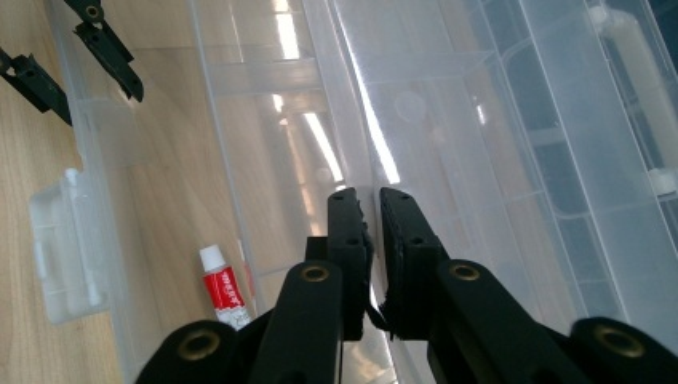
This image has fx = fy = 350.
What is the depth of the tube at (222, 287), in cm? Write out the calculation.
True size ≈ 2.0 cm
Opposite edges: (208, 293), (236, 282)
Size in pixels = √((236 - 208)² + (293 - 282)²) = 30 px
Distance from the camera = focal length · true size / size in pixels = 350 · 2.0 / 30 = 23.3 cm
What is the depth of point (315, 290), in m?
0.066
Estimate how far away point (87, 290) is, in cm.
15.0
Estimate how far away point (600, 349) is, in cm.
5.3
